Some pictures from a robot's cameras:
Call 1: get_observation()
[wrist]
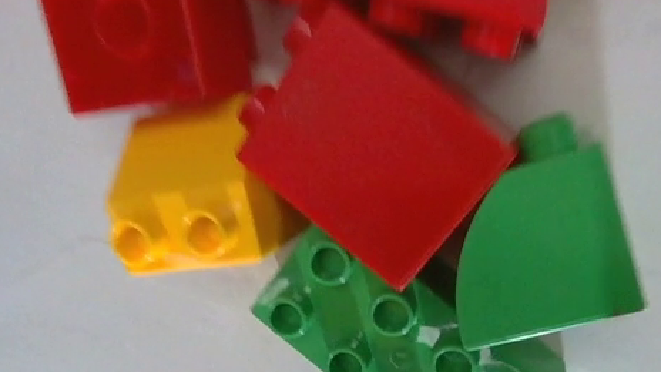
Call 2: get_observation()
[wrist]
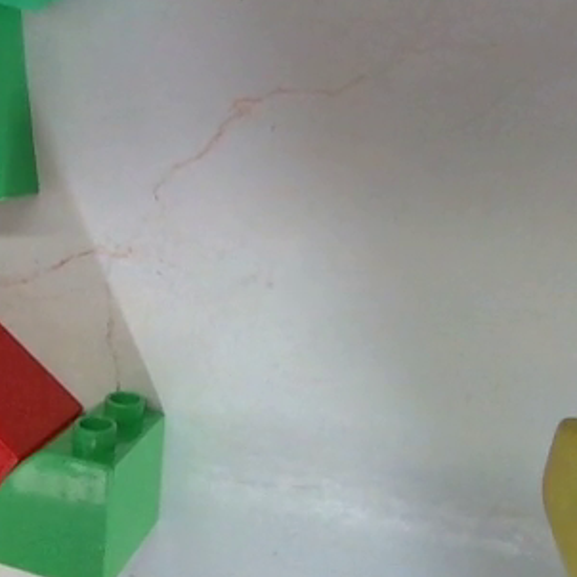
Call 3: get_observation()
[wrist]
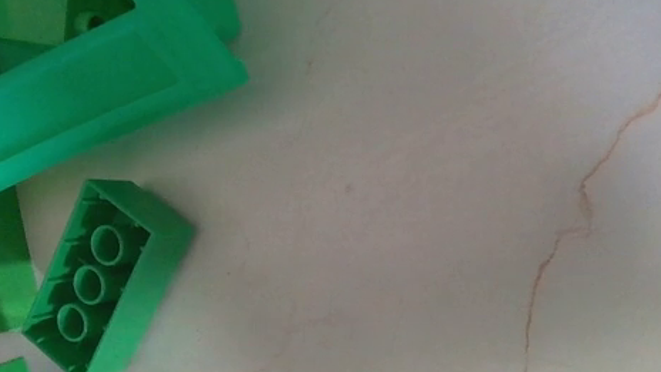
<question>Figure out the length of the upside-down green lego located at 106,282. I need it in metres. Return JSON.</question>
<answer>{"result_m": 0.07}</answer>
